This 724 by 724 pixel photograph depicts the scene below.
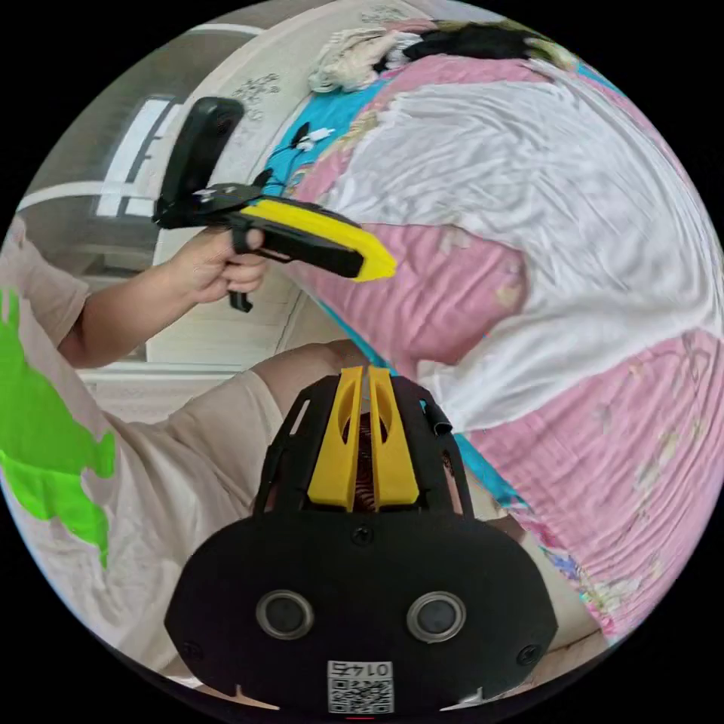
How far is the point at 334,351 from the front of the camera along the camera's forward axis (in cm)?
48.4

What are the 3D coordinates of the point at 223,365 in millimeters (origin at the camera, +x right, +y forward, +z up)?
(-969, 1274, 27)

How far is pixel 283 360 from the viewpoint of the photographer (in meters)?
0.39

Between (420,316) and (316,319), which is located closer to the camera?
(420,316)

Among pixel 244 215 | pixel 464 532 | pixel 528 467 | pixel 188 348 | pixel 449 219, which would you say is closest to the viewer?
pixel 464 532

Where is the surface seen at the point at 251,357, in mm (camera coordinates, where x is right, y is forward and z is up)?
(-821, 1419, 90)

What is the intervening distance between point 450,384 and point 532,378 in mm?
80

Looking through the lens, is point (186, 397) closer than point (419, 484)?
No

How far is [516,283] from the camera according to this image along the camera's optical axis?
15.1cm

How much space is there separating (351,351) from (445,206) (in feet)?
1.34

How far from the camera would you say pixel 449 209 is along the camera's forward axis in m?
0.18

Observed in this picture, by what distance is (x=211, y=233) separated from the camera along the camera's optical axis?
115mm

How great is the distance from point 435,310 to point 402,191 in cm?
17.0

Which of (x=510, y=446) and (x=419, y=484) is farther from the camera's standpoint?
(x=510, y=446)

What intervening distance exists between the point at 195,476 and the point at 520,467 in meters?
0.33

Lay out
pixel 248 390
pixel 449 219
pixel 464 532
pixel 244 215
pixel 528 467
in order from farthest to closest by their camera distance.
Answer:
pixel 248 390
pixel 449 219
pixel 528 467
pixel 244 215
pixel 464 532

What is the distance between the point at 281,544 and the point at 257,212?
17.5cm

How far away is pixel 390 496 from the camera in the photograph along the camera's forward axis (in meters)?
0.06

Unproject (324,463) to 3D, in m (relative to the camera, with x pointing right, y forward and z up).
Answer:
(-0.013, 0.067, -0.032)

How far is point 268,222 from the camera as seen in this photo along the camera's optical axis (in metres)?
0.11

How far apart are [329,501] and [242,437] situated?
260 mm

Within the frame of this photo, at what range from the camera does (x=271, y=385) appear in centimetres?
34.0

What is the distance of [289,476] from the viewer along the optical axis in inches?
2.46
